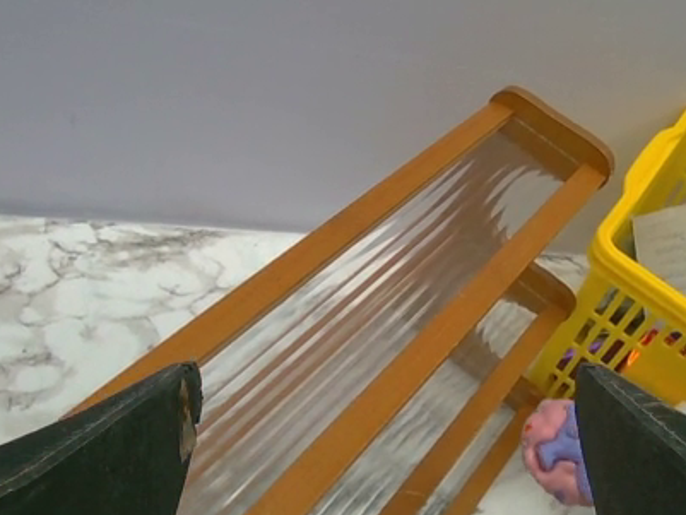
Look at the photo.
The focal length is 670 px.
larger camera distance the surface at (519, 171) or the surface at (105, 478) - the surface at (519, 171)
viewer distance to the surface at (534, 255) - 0.41 m
sensor-to-surface at (669, 368) distance - 0.54 m
Distance (the surface at (669, 368), the surface at (105, 478)) - 0.54 m
estimated depth of the surface at (291, 272) - 0.36 m
sensor-to-surface at (553, 9) distance - 0.60 m
the surface at (17, 0) camera depth - 0.56 m
